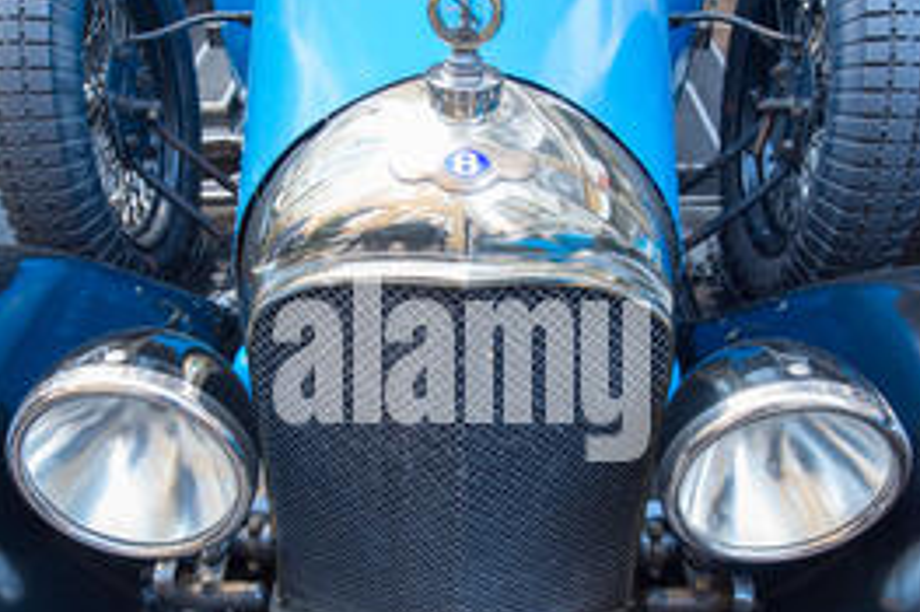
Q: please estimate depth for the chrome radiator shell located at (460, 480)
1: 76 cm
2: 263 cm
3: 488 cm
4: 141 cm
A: 4
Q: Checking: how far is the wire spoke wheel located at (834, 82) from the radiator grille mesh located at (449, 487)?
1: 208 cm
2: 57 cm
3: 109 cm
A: 3
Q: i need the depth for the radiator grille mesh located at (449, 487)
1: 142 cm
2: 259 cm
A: 1
